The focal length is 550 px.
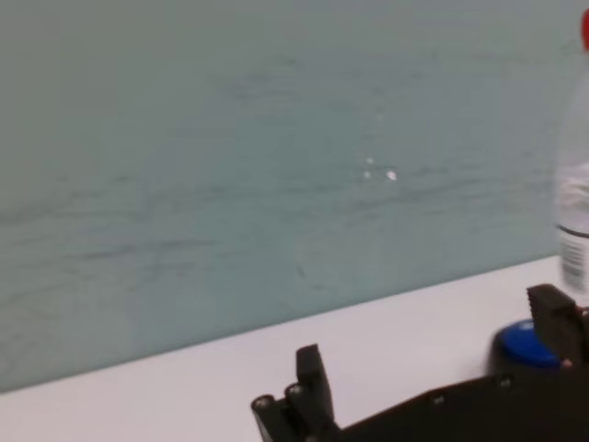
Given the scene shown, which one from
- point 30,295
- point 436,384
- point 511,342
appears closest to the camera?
point 511,342

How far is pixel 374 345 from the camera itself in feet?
1.515

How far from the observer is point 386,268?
56.3cm

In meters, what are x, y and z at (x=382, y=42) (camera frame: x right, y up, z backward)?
(0.075, 0.175, -0.517)

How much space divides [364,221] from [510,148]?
0.586 feet

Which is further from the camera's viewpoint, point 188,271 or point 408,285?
point 408,285

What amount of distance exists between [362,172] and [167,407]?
27.4cm

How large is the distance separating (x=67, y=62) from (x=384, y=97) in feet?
0.908

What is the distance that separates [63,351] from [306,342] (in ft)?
0.679

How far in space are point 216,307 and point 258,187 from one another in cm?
11.7

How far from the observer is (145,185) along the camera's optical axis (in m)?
0.471

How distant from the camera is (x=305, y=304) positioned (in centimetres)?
54.0

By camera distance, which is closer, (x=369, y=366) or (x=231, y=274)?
(x=369, y=366)

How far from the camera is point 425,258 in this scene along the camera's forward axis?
1.889 ft

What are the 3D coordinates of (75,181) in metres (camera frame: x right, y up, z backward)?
(-0.184, 0.040, -0.453)

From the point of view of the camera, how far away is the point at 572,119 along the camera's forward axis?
257mm

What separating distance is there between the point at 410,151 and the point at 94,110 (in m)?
0.292

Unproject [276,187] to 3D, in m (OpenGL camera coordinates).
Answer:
(-0.023, 0.041, -0.509)

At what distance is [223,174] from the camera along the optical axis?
491mm

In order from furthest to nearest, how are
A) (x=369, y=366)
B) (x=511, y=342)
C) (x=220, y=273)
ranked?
(x=220, y=273)
(x=369, y=366)
(x=511, y=342)

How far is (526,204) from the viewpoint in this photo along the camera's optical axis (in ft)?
1.989

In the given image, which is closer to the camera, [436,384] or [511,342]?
[511,342]

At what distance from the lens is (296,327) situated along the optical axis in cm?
52.0
